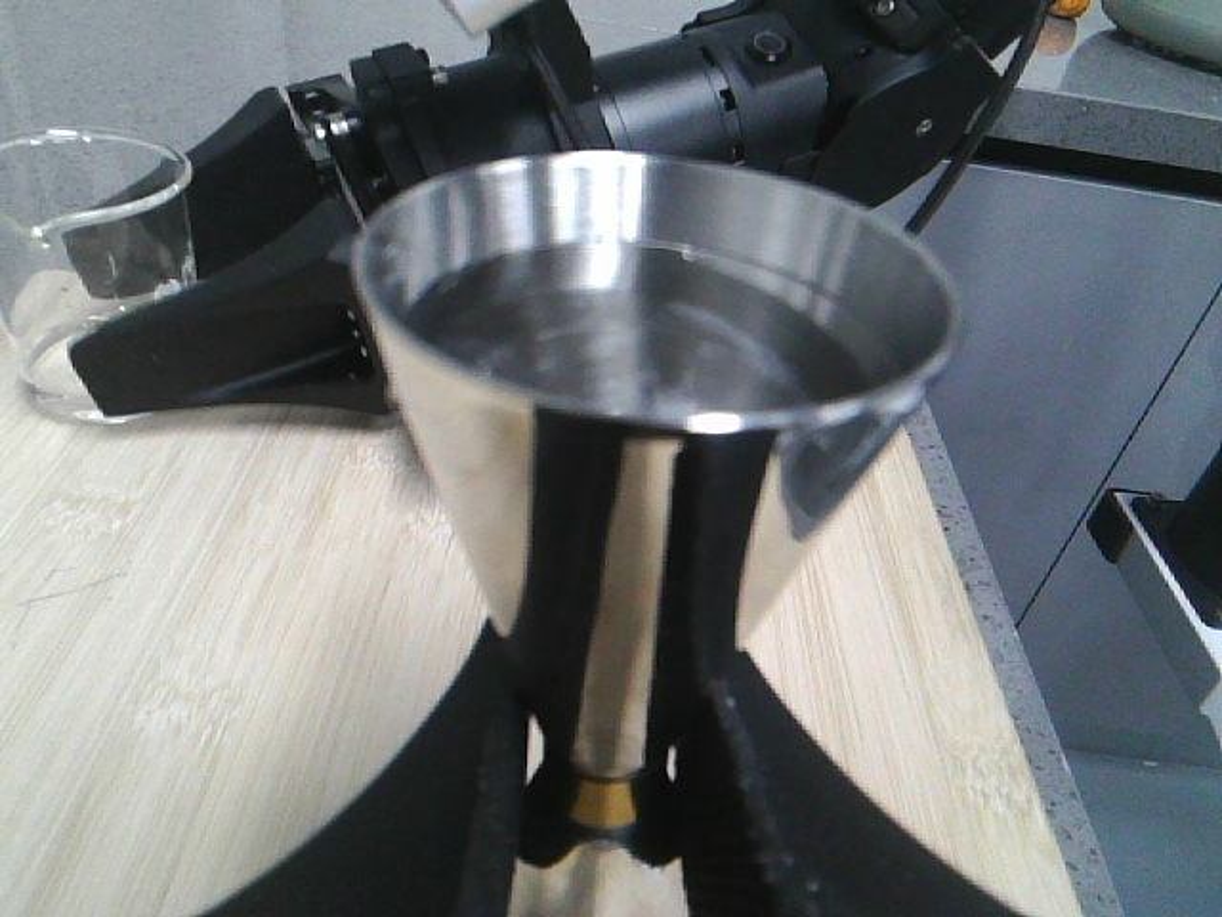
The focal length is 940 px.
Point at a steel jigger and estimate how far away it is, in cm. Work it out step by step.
Position in the image: (652, 358)
Endpoints: (612, 151), (612, 851)
Span in the image = 851 − 151 = 700 px
Real span ≈ 7.6 cm
Depth = focal length × real span / span in the image = 940 × 7.6 / 700 = 10.2 cm
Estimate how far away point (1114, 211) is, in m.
0.744
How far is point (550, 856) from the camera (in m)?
0.067
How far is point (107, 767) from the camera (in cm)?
17.1
